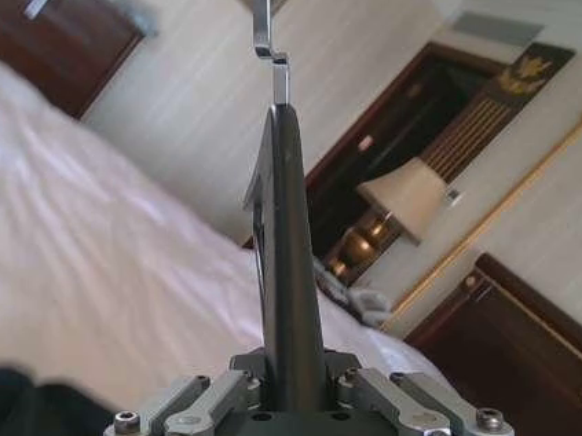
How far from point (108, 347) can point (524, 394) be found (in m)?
1.80

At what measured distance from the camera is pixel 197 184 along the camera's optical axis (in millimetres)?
3816

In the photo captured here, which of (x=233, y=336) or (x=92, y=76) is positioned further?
(x=92, y=76)

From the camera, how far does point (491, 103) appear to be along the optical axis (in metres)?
3.09

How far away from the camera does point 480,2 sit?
3.67m

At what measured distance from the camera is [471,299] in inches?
96.01

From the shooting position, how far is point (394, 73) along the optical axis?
3.96 metres

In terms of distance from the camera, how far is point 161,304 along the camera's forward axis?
1002 millimetres

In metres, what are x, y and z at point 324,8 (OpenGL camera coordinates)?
(0.209, 1.354, -3.584)

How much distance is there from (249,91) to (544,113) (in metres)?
1.79

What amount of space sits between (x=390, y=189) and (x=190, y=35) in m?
1.62

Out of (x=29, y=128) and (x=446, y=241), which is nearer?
(x=29, y=128)

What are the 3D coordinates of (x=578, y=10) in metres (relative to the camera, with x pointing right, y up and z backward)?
(1.522, 1.101, -2.997)

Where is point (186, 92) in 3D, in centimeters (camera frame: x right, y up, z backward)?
(-68.0, 80.9, -351.5)

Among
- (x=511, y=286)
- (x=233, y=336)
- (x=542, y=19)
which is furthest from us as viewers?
(x=542, y=19)

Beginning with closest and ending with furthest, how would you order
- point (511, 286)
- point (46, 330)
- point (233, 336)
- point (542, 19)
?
point (46, 330) → point (233, 336) → point (511, 286) → point (542, 19)

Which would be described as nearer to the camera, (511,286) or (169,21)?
(511,286)

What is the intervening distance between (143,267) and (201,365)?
26.5 centimetres

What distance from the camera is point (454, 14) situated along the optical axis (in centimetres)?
386.2

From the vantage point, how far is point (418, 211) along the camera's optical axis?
2.70 m

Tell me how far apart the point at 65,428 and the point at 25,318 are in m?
0.20

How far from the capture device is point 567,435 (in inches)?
74.30

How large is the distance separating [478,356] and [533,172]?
95.8 cm
